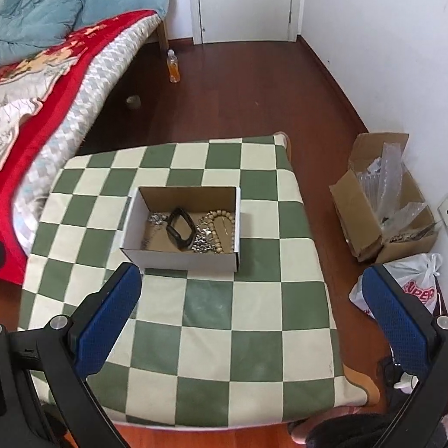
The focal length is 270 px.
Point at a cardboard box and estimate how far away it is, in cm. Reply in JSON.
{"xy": [162, 254], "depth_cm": 37.1}
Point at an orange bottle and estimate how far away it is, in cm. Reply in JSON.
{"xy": [172, 61], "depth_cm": 157.1}
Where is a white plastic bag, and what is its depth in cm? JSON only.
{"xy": [415, 274], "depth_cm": 65.1}
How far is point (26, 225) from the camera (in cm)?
45.4
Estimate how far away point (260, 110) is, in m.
1.472
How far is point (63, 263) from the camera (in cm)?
40.8
